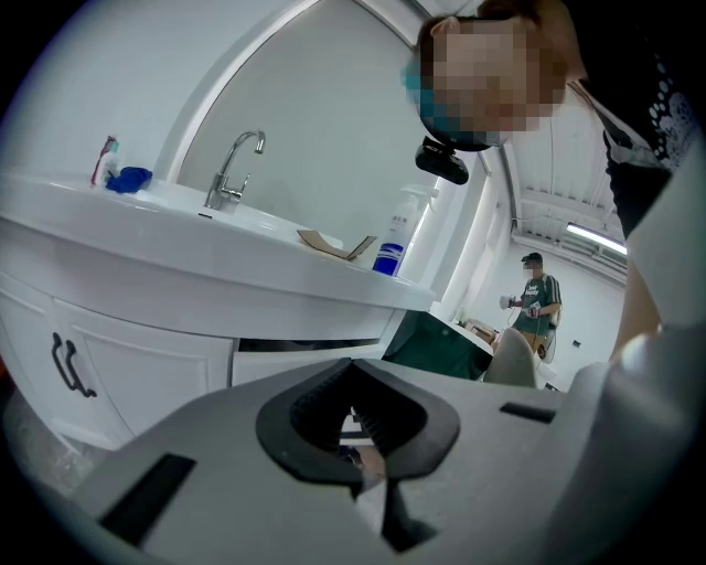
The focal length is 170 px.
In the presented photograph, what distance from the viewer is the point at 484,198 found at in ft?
6.035

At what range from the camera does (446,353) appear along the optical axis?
73.8 cm

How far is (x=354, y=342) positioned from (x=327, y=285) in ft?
0.635

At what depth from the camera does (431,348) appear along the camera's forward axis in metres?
0.794

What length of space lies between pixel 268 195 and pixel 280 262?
716 millimetres

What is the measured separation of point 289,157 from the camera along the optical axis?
0.655 m

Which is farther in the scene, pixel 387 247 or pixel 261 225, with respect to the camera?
pixel 261 225

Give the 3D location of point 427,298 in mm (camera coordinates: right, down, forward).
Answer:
(165, 42, 346)

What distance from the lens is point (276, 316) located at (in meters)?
0.215

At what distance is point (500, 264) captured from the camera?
9.689ft

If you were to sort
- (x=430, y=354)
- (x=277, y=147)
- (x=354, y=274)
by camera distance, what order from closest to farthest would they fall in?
(x=354, y=274)
(x=277, y=147)
(x=430, y=354)

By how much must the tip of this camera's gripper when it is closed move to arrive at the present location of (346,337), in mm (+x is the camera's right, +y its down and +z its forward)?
(-18, 57, 198)

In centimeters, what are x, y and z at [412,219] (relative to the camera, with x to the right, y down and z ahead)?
(13.3, -13.5, 34.6)

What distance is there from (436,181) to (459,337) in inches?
51.50

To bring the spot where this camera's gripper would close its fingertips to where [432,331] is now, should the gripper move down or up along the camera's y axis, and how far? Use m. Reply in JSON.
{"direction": "down", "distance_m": 0.219}

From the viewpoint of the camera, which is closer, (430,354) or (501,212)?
(430,354)

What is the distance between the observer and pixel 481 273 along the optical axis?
242.1 cm

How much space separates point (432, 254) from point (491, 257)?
79.82 inches

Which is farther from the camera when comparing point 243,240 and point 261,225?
point 261,225

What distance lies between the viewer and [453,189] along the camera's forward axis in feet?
3.855

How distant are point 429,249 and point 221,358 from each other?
1403 mm

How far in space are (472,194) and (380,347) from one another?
90.28 inches

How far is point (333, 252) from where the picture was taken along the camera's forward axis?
54.0 centimetres

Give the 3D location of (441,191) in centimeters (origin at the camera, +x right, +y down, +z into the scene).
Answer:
(77.8, -76.8, 124.6)

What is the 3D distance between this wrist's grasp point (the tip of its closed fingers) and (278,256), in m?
0.118

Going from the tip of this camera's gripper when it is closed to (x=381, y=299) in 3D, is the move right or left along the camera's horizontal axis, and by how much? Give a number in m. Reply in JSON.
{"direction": "right", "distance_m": 0.038}

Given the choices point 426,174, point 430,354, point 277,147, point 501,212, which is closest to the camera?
point 277,147
